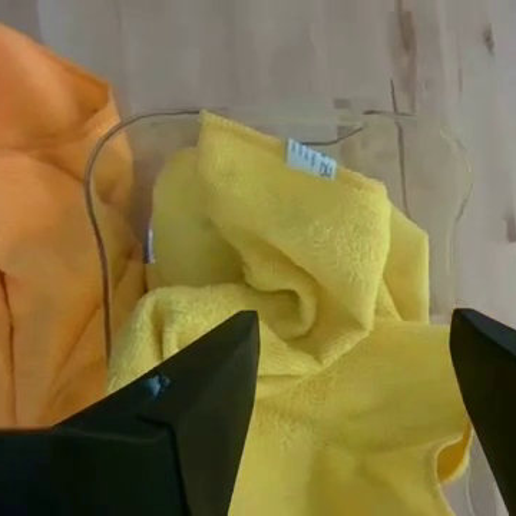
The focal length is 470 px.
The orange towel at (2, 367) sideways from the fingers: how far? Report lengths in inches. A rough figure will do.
7 left

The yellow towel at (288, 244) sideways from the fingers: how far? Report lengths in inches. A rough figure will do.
1 left

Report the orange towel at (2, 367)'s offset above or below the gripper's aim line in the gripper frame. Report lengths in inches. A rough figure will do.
3 down

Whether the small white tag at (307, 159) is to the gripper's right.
nope

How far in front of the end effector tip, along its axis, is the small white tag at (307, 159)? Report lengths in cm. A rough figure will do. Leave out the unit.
11

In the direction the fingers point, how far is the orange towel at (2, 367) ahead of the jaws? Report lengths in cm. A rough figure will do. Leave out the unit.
11

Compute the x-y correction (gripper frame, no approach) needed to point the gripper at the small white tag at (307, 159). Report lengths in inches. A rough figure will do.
1 left and 1 up

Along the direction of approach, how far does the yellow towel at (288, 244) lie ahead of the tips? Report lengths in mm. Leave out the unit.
95

